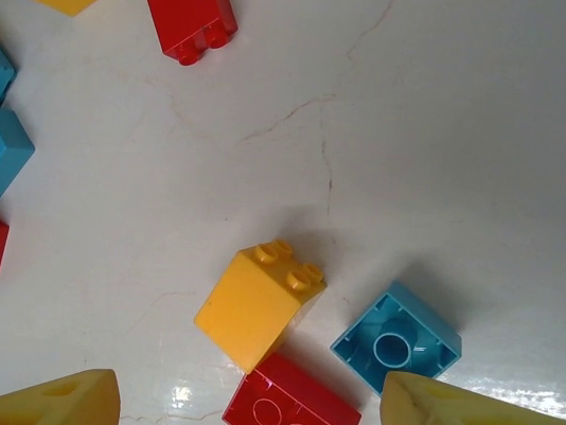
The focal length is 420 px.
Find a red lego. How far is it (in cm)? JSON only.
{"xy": [285, 412], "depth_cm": 16.9}
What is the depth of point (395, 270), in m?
0.162
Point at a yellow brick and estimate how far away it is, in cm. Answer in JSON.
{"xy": [264, 287], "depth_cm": 15.5}
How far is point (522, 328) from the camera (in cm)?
14.5
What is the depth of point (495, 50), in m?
0.139
